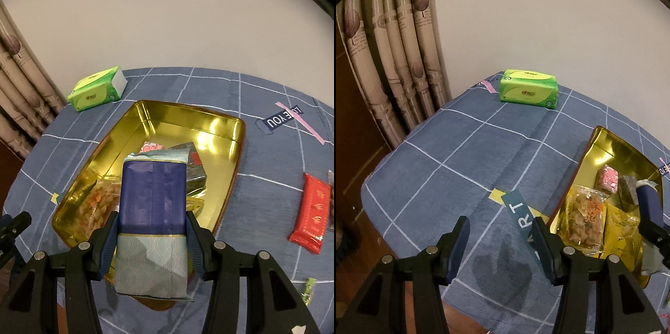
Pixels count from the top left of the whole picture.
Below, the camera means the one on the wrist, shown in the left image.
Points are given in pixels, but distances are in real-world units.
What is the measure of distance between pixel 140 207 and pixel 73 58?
67.4 cm

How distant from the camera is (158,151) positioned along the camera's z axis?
13.7 centimetres

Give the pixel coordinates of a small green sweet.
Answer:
(308, 291)

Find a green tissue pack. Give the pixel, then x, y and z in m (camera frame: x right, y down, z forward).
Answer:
(97, 88), at (-0.155, -0.183, 0.307)

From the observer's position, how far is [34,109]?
0.56 metres

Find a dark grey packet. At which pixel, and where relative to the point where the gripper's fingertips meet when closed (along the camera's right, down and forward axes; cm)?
(195,167), offset (4.4, -4.2, 5.9)

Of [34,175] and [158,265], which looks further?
[34,175]

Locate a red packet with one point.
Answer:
[311,213]

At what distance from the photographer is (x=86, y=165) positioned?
19.3 centimetres

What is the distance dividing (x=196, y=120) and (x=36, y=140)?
2.712ft

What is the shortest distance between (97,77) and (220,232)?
40.4 centimetres

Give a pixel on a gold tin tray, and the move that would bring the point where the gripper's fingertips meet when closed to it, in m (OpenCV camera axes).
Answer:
(226, 164), offset (0.094, -0.046, 0.083)

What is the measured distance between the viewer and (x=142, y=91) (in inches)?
13.52

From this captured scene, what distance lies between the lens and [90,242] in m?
0.07

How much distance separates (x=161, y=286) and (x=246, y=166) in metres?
0.18

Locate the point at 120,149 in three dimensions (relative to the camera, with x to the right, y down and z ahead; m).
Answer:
(-0.074, -0.028, 0.242)

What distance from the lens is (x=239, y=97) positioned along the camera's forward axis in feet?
0.92

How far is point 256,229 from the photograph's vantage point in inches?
6.27

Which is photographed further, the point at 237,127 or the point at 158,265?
the point at 237,127

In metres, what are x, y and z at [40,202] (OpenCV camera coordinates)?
(-0.249, 0.068, 0.232)

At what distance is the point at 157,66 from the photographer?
406 mm

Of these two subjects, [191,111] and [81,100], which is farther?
[81,100]
